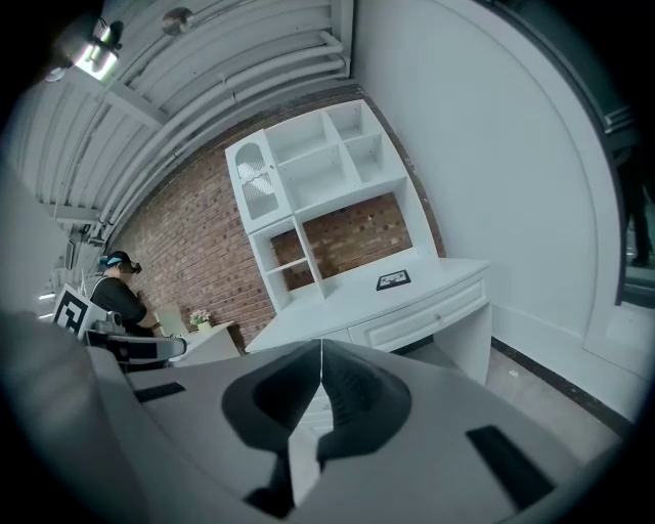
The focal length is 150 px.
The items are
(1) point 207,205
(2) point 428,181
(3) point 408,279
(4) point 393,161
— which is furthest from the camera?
(1) point 207,205

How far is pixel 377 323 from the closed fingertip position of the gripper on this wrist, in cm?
42.7

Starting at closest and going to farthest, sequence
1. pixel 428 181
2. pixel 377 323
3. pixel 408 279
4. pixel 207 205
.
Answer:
pixel 377 323 < pixel 408 279 < pixel 428 181 < pixel 207 205

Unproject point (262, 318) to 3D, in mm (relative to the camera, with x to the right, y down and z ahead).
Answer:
(-511, 447, 1194)

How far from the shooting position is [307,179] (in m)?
1.026

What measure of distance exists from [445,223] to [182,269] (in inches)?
91.70

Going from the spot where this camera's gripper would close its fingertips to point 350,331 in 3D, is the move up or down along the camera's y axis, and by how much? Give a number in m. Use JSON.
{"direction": "down", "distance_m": 0.162}

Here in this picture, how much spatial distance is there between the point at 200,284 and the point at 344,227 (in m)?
1.386

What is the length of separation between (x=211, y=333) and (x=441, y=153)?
200.7cm

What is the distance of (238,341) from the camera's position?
4.007 feet

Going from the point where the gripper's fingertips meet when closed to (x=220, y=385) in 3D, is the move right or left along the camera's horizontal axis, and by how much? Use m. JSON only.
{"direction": "left", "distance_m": 0.032}

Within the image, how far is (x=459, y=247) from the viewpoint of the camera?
0.870 meters

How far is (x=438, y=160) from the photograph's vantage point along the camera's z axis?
72.8cm

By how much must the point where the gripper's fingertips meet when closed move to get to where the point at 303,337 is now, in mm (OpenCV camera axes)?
(-62, 190, 382)

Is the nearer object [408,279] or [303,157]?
[408,279]

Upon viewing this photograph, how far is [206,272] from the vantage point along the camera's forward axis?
3.934ft

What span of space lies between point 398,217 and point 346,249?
0.478 meters

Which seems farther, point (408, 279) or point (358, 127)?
point (358, 127)

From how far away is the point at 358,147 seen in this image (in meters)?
0.850

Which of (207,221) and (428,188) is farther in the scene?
(207,221)

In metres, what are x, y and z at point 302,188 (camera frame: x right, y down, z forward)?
(-0.155, -0.546, 1.034)

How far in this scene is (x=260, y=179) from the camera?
2.632 feet

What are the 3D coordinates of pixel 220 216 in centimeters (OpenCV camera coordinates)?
(-89.4, -42.0, 115.7)

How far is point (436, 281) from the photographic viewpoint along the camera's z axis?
1.650ft

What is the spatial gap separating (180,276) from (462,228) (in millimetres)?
2389

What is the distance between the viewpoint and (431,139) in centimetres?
69.1

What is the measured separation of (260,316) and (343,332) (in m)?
0.952
